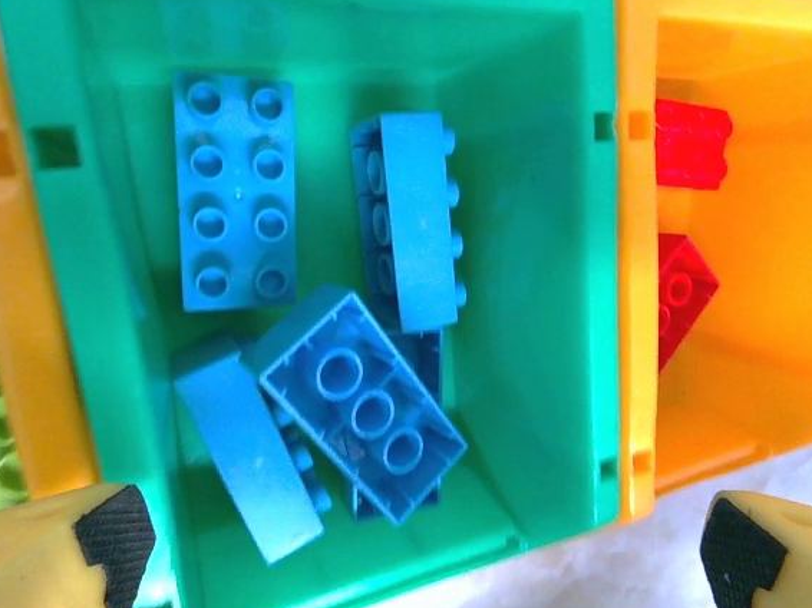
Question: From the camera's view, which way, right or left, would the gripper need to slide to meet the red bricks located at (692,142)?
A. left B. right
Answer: B

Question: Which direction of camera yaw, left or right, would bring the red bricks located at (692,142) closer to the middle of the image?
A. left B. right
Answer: B

